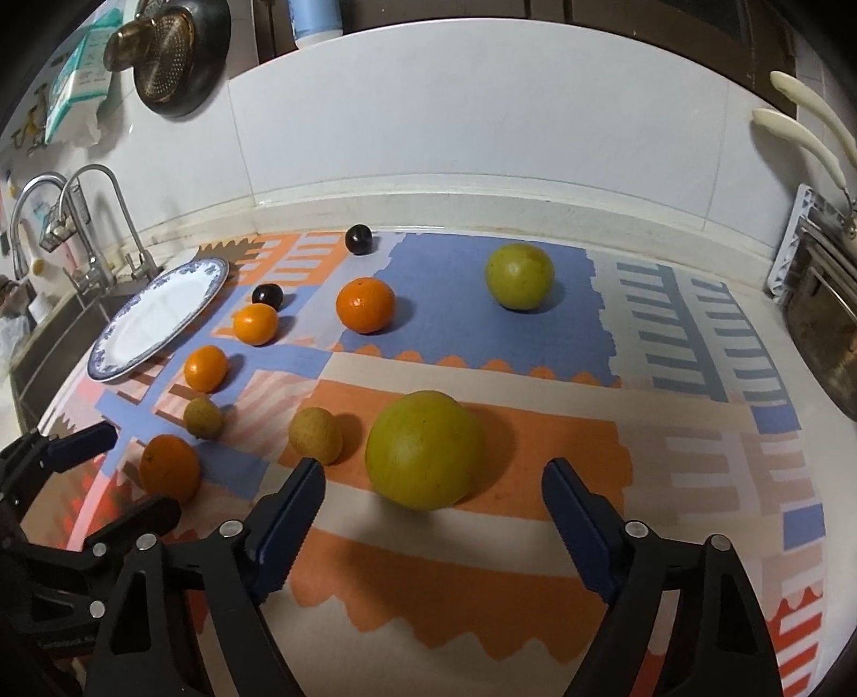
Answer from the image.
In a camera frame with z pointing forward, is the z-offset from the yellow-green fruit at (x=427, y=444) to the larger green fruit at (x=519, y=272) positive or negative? Positive.
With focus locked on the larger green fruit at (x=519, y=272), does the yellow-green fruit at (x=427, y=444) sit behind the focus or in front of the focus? In front of the focus.
